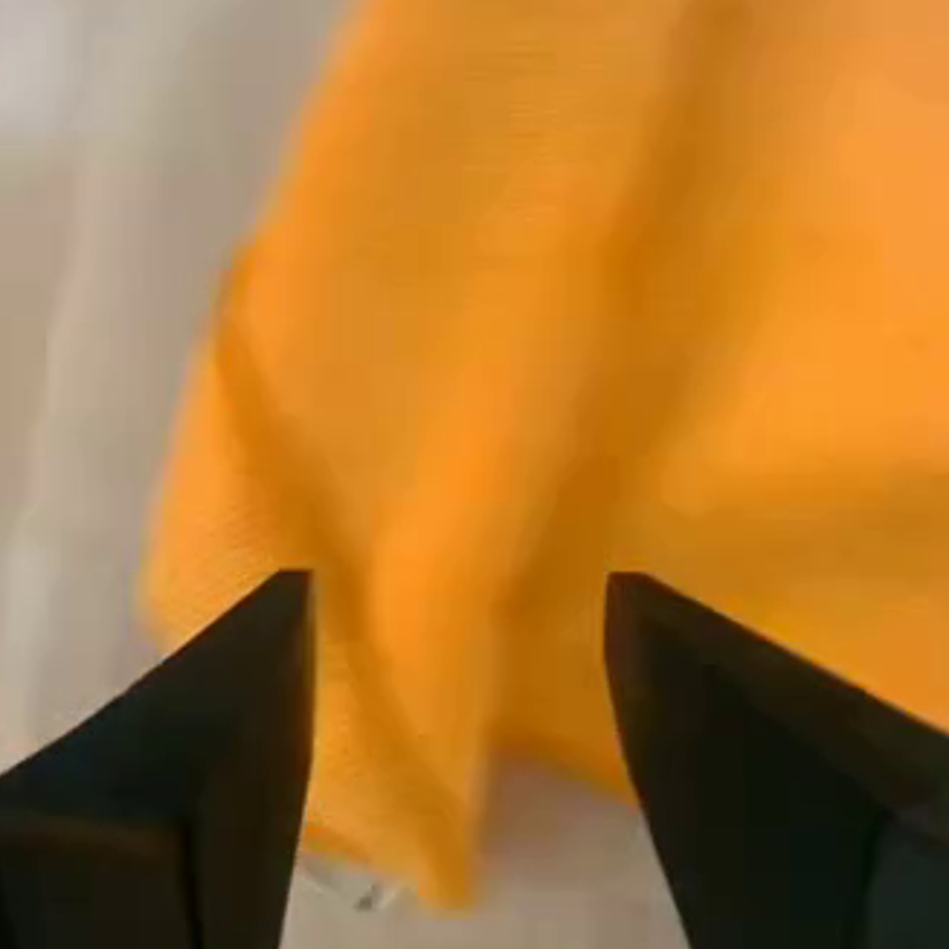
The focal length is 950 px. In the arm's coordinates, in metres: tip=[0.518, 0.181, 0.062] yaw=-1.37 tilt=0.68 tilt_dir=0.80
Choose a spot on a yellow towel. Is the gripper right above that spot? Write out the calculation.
Yellow towel: at (761, 297)
Spot straight below the gripper: (586, 637)
Error right in the image ≈ 0.032 m
Error up in the image ≈ 0.056 m
Image right, in the arm's axes = (cos(yaw), sin(yaw)) = (cos(-1.37), sin(-1.37)) = (0.199, -0.980)
Image up, in the arm's axes = (-sin(yaw), cos(yaw)) = (0.980, 0.199)
Move = error right * image right + error up * image up = 0.032 * (0.199, -0.980) + 0.056 * (0.980, 0.199) = (0.061, -0.020) m
Target = tip + move = (0.518, 0.181) + (0.061, -0.020) = (0.579, 0.161) m
Distance to move = sqrt(0.061^2 + (-0.020)^2) = 0.064 m
Lined up (within 0.02 m)? 0.064 >= 0.02, so no
